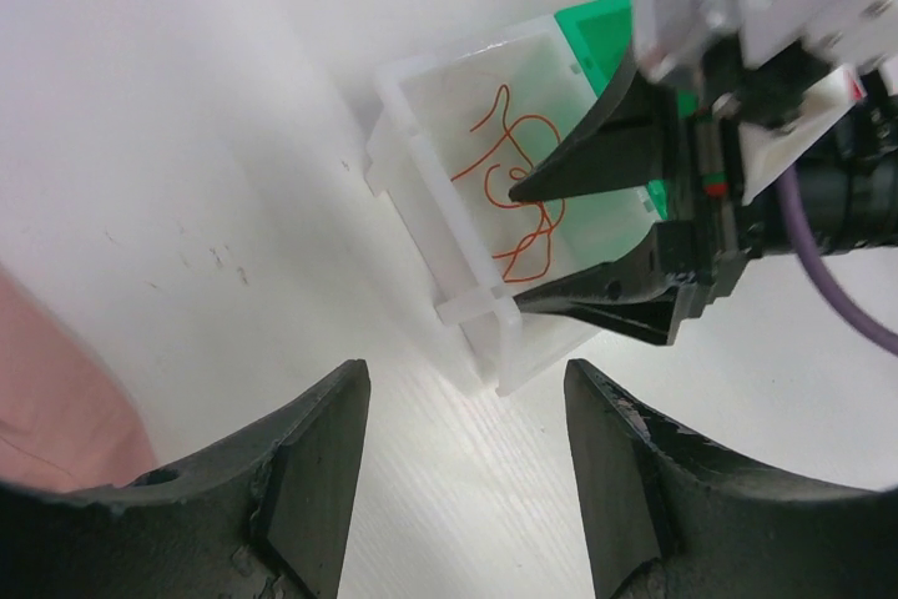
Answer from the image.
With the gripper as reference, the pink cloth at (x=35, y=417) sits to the left.
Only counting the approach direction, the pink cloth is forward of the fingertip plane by 1.1 inches.
